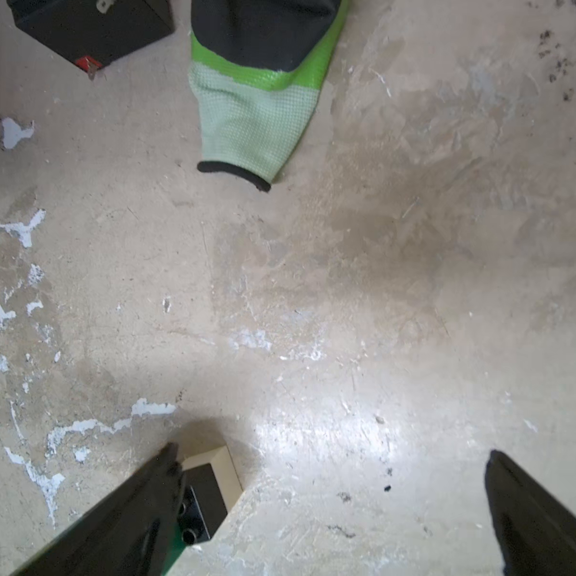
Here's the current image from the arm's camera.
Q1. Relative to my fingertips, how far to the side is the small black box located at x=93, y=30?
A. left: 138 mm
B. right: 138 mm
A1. A

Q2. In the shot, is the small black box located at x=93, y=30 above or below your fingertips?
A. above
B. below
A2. A

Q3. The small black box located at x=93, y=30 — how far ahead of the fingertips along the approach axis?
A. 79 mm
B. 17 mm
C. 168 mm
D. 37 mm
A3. C

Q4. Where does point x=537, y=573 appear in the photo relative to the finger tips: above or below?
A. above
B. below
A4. B

